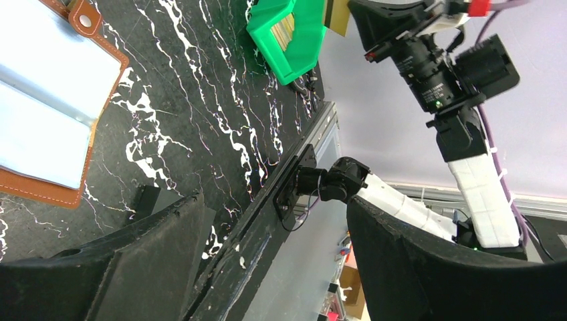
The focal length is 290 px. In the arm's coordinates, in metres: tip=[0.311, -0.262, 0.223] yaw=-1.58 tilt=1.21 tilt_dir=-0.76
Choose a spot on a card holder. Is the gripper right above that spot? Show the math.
Card holder: pixel (47, 100)
Spot straight below the gripper: (85, 171)
Gap right in the picture ≈ -0.015 m
Gap up in the picture ≈ 0.057 m
Picture right, in the arm's axes = (cos(yaw), sin(yaw)) = (cos(-1.58), sin(-1.58)) = (-0.009, -1.000)
Picture up, in the arm's axes = (-sin(yaw), cos(yaw)) = (1.000, -0.009)
Move = gap right * picture right + gap up * picture up = -0.015 * (-0.009, -1.000) + 0.057 * (1.000, -0.009) = (0.057, 0.014) m
New position = tip + move = (0.311, -0.262) + (0.057, 0.014) = (0.368, -0.248) m
Distance to move = sqrt(0.057^2 + 0.014^2) = 0.059 m
Lined up (within 0.02 m)? 0.059 >= 0.02, so no
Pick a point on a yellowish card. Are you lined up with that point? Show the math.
Yellowish card: pixel (336, 13)
Spot straight below the gripper: (85, 171)
Gap right in the picture ≈ 0.321 m
Gap up in the picture ≈ 0.208 m
Picture right, in the arm's axes = (cos(yaw), sin(yaw)) = (cos(-1.58), sin(-1.58)) = (-0.009, -1.000)
Picture up, in the arm's axes = (-sin(yaw), cos(yaw)) = (1.000, -0.009)
Move = gap right * picture right + gap up * picture up = 0.321 * (-0.009, -1.000) + 0.208 * (1.000, -0.009) = (0.205, -0.323) m
New position = tip + move = (0.311, -0.262) + (0.205, -0.323) = (0.516, -0.585) m
Distance to move = sqrt(0.205^2 + (-0.323)^2) = 0.383 m
Lined up (within 0.02 m)? 0.383 >= 0.02, so no
